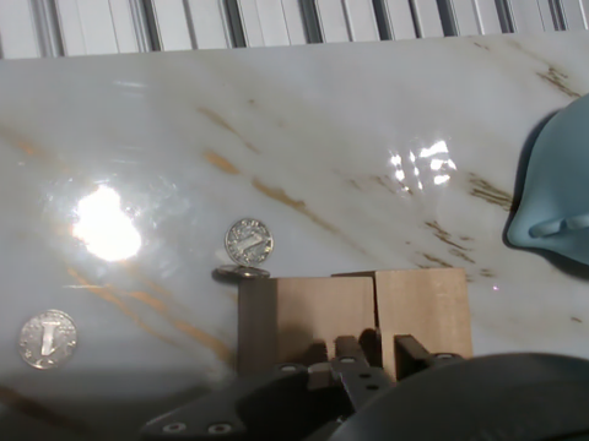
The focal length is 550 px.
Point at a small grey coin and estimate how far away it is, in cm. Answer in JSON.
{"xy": [48, 332], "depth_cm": 24.2}
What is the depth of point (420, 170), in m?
0.32
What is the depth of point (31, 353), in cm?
23.8
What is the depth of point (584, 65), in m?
0.37
